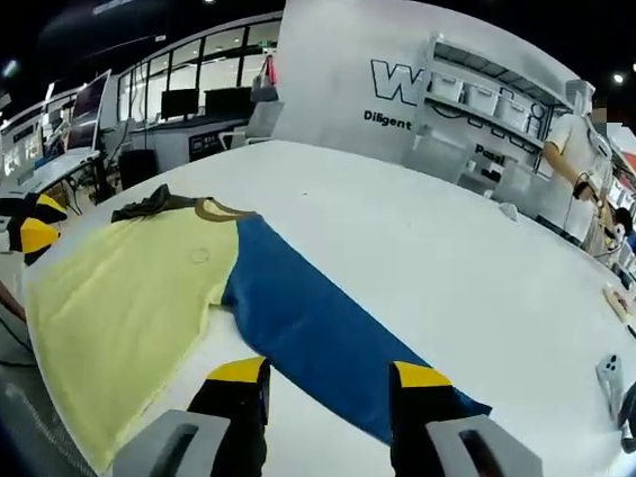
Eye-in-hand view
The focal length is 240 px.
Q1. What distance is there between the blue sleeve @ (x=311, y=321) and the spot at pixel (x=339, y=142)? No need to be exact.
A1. I get 2.66 metres.

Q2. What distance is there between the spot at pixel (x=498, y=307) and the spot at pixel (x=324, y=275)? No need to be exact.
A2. I get 0.28 metres.

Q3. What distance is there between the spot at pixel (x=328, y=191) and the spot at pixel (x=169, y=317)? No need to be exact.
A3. I get 0.45 metres.

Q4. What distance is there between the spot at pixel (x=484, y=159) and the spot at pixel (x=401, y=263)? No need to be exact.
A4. I get 2.60 metres.

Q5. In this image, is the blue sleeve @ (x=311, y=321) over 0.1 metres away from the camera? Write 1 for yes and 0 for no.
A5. 1

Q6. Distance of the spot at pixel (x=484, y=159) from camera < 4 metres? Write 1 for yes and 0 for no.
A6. 1

